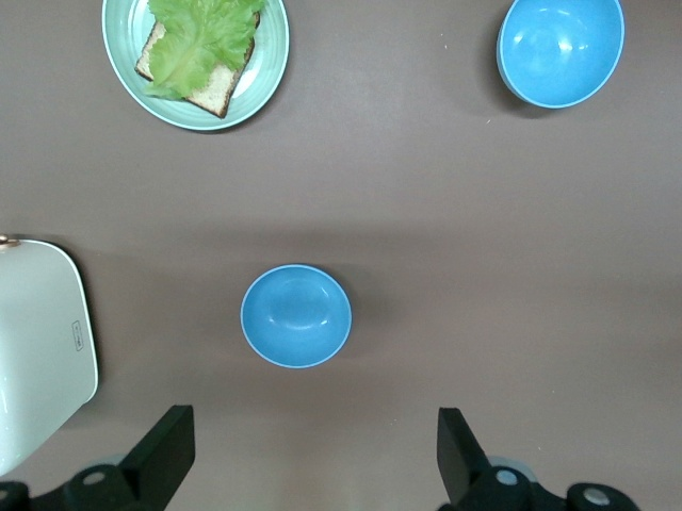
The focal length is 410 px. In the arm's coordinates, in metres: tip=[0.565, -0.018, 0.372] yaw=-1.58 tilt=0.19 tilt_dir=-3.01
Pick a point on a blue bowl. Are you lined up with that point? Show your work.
Blue bowl: at (296, 319)
Spot straight below the gripper: (327, 228)
Gap right in the image ≈ -0.044 m
Gap up in the image ≈ -0.118 m
Image right, in the arm's axes = (cos(yaw), sin(yaw)) = (cos(-1.58), sin(-1.58)) = (-0.009, -1.000)
Image up, in the arm's axes = (-sin(yaw), cos(yaw)) = (1.000, -0.009)
Move = gap right × image right + gap up × image up = -0.044 × (-0.009, -1.000) + (-0.118) × (1.000, -0.009) = (-0.118, 0.045) m
Target = tip + move = (0.565, -0.018) + (-0.118, 0.045) = (0.447, 0.027) m
Distance to move = √((-0.118)² + 0.045²) = 0.126 m
Lined up (within 0.02 m)? 0.126 ≥ 0.02, so no
